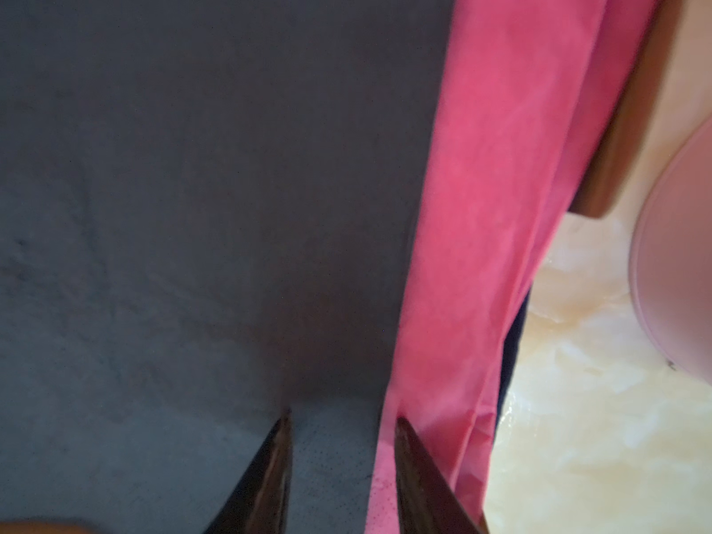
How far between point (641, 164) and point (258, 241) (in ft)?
0.394

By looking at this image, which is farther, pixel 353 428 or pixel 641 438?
pixel 641 438

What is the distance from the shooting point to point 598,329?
0.115 m

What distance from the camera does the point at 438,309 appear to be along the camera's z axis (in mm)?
76

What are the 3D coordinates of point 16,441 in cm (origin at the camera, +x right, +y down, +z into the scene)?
(-12.0, 5.8, 10.1)

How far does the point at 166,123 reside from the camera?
72 mm

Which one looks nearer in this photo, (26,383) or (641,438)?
(26,383)

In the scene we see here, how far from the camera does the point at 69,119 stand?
72 millimetres

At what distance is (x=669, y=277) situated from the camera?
3.65 inches

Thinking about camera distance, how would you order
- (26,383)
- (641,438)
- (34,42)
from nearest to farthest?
(34,42)
(26,383)
(641,438)

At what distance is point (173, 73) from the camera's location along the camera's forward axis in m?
0.069

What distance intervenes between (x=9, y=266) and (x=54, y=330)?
0.069ft

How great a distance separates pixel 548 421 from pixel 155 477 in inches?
6.02

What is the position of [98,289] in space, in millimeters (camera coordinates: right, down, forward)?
(-76, 6, 84)

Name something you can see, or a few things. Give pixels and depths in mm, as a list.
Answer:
- dark napkin (153,232): 79 mm

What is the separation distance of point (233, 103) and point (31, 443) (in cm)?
13.1

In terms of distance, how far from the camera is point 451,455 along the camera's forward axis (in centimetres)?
8.7

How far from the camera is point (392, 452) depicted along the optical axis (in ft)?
0.313
